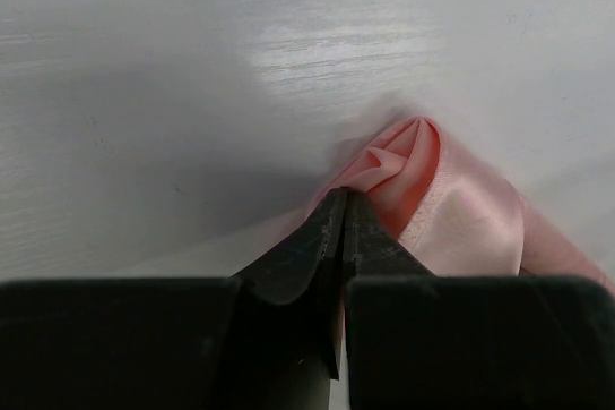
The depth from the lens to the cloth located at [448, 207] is 155 mm.
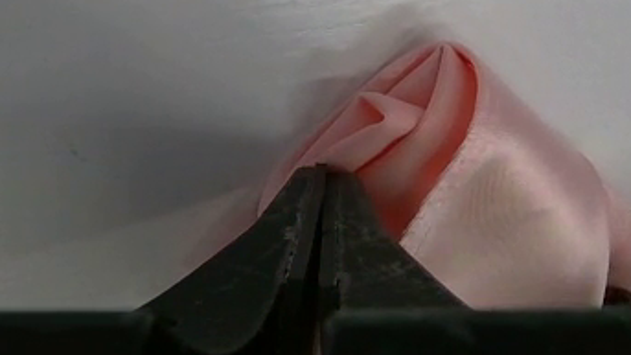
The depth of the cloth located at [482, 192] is 153 mm.
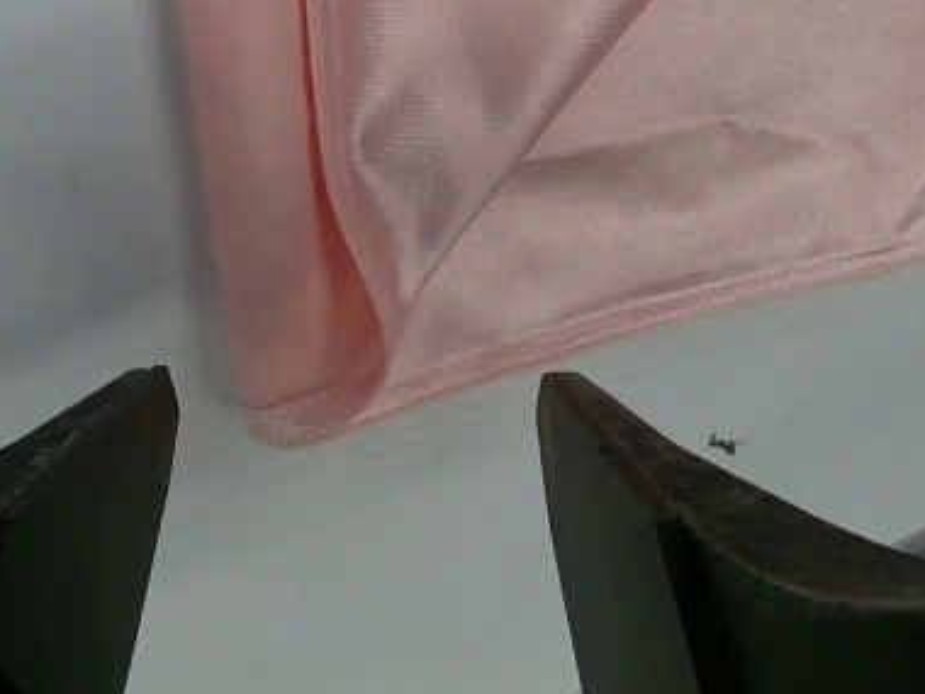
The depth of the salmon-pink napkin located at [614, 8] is 196 mm.
